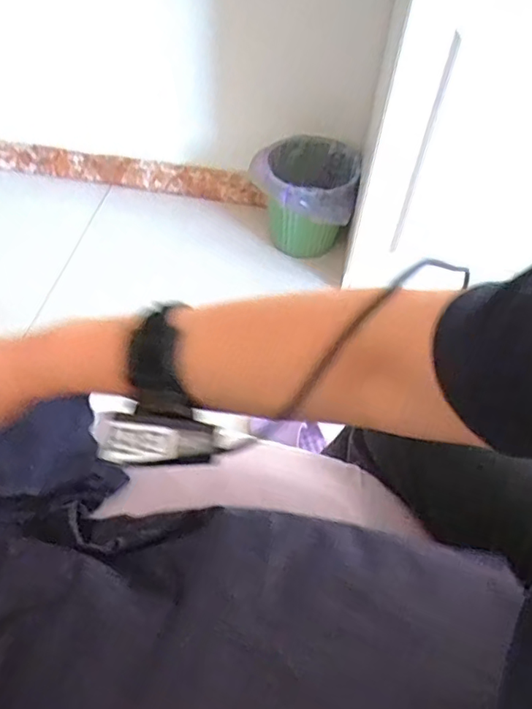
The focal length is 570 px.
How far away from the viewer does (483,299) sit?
10.56 inches

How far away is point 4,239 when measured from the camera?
186.3 cm

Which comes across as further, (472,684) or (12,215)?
(12,215)

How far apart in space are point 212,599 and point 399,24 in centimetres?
110.7

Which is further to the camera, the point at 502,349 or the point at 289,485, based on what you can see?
the point at 289,485

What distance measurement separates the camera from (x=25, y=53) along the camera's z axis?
5.694 ft

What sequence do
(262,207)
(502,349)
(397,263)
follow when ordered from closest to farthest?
(502,349) < (397,263) < (262,207)

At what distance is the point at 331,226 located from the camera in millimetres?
1387

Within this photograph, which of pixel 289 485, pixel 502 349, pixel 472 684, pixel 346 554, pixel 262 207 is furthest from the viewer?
pixel 262 207

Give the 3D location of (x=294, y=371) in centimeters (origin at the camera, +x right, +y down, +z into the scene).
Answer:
(1.7, 1.0, 32.9)

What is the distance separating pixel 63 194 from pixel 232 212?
0.524 m

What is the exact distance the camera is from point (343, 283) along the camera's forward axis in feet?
5.229

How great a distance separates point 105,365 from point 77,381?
0.022 m

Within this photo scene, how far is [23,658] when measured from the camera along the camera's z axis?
417 mm

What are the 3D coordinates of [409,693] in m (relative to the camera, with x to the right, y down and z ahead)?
(0.099, 0.234, 0.393)

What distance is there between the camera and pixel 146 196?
166.7 cm

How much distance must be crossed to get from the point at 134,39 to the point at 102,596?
5.230 ft

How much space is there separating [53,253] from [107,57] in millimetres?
633

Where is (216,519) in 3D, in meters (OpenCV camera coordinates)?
(-0.043, 0.145, 0.499)

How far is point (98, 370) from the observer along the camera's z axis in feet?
1.119

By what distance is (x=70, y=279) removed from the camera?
6.484 ft

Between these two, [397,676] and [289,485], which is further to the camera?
[289,485]

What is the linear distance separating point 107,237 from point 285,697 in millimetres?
1652
